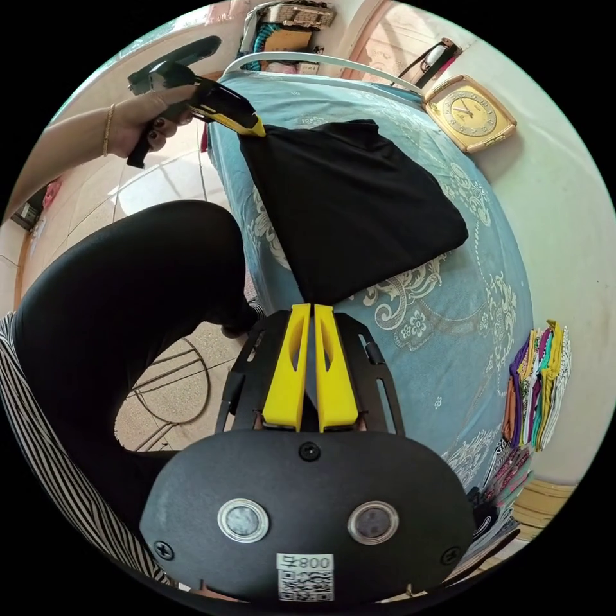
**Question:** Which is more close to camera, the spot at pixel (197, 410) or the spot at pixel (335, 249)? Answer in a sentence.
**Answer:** Of the spot at pixel (197, 410) and the spot at pixel (335, 249), the camera is closer to the spot at pixel (335, 249).

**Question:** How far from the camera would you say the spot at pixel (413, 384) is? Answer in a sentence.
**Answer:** The distance between the lens and the spot at pixel (413, 384) is 0.31 m.

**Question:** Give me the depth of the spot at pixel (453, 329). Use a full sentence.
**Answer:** The distance between the camera and the spot at pixel (453, 329) comes out to 0.34 m.

